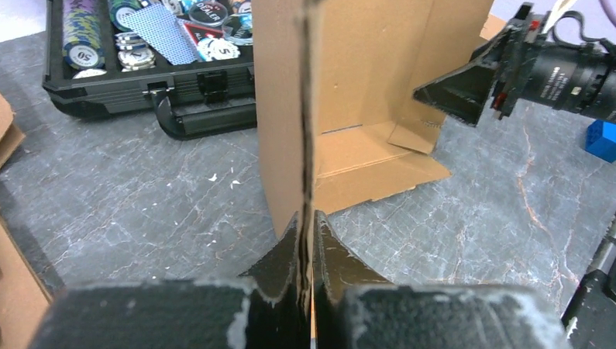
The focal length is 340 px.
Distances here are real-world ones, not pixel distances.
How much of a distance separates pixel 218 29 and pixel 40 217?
286 mm

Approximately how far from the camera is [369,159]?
398 mm

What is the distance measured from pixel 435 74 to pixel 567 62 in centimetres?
12.9

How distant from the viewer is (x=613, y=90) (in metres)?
0.279

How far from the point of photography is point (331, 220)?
36.1 cm

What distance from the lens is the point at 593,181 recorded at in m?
0.448

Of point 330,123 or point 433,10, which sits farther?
point 330,123

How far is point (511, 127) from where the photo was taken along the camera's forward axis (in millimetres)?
490

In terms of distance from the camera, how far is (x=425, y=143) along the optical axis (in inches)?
16.45

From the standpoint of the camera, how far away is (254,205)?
0.358 meters

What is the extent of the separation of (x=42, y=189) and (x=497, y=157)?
53.7 cm

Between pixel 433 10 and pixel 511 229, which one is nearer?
pixel 433 10

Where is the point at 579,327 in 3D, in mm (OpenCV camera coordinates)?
(272, 153, 325)

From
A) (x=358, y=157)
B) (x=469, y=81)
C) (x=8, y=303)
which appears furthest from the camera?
(x=358, y=157)

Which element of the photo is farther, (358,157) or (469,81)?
(358,157)

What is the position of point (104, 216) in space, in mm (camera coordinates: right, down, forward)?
(-198, 41, 328)

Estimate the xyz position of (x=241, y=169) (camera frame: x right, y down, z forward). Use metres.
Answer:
(-0.075, -0.006, 0.382)

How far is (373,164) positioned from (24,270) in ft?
1.103

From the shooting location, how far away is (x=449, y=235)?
368 millimetres

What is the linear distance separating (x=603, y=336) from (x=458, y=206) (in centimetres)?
18.1

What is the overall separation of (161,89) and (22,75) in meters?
0.204

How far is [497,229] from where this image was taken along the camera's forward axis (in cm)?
38.0

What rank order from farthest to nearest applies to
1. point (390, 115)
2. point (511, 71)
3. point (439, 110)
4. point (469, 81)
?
point (390, 115) > point (439, 110) > point (469, 81) > point (511, 71)
